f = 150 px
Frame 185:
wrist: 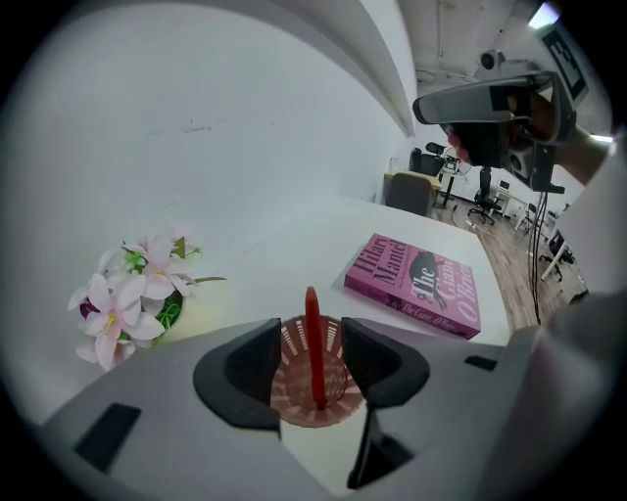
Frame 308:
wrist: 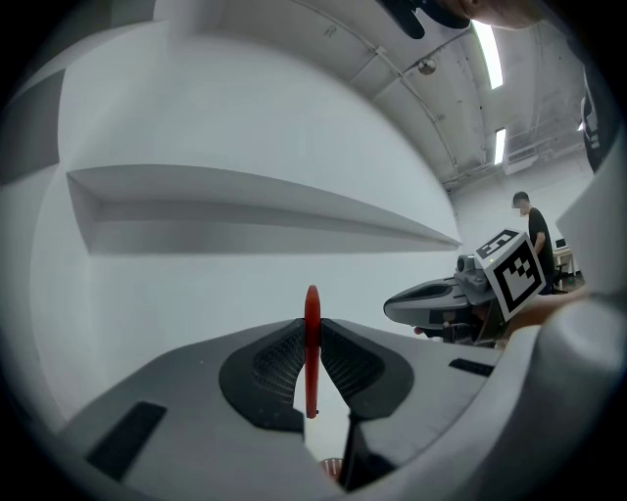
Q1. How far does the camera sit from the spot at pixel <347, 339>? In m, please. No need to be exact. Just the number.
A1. 0.08

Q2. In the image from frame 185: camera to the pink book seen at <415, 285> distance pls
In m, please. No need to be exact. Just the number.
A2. 0.21

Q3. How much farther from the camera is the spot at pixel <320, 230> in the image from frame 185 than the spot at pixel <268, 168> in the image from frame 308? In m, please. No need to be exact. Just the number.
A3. 0.12

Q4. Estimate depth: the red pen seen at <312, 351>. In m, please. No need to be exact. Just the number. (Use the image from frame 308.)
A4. 0.10

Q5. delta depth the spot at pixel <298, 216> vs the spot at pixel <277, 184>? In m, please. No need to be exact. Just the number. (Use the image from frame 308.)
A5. 0.18

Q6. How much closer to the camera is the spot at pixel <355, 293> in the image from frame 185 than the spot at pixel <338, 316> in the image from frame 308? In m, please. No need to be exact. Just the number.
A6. 0.27

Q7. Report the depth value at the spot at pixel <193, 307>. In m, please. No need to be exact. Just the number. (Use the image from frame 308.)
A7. 0.29

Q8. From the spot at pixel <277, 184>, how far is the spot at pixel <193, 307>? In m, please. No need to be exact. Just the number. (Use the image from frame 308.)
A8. 0.37

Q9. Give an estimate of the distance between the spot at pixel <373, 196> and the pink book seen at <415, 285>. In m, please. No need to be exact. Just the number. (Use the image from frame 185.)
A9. 1.11

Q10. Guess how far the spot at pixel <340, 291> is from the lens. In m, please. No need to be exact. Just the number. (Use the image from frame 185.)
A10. 0.25

